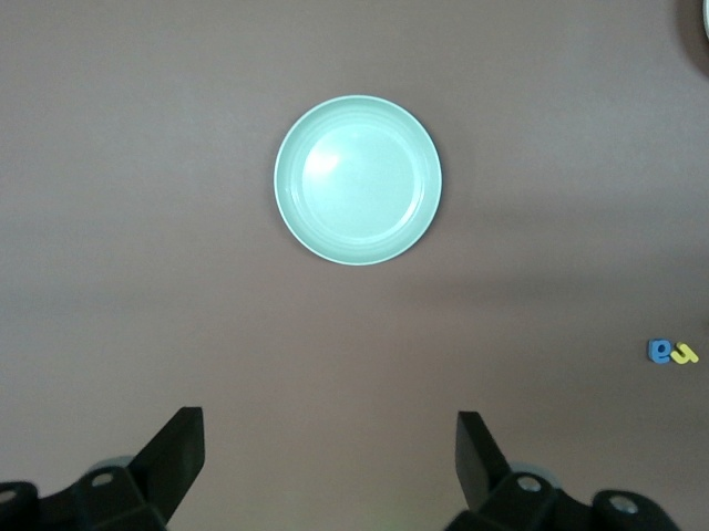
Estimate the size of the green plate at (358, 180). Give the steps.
Actual size ≈ 20.0 cm
Edges: (357, 95), (357, 264)
Size in the image = 264 - 95 = 169 px
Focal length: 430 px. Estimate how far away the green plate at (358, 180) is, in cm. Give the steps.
Distance = focal length · actual size / size in the image = 430 · 20.0 / 169 = 50.9 cm
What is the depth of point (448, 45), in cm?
49.9
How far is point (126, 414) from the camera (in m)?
0.620
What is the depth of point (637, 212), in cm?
53.5
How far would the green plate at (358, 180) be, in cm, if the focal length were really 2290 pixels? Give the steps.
Distance = focal length · actual size / size in the image = 2290 · 20.0 / 169 = 271.0 cm
